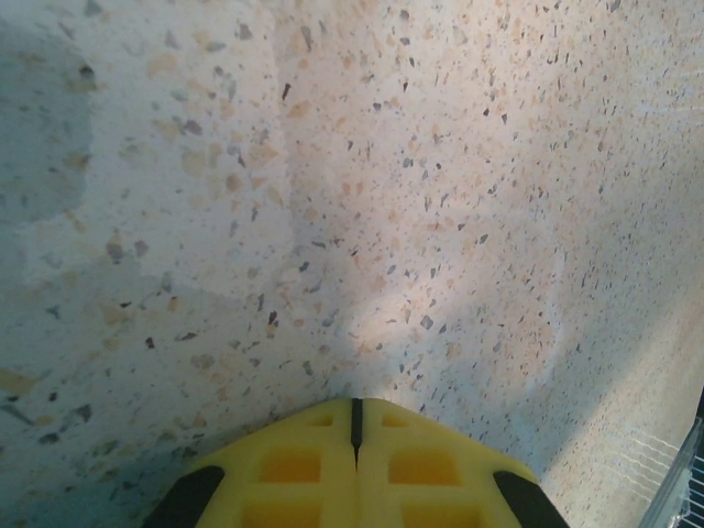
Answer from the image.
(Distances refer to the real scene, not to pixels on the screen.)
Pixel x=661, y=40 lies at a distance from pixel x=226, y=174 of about nineteen centimetres.
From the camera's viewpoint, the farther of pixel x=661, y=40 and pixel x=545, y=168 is pixel x=661, y=40.
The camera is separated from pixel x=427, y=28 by eight centimetres.
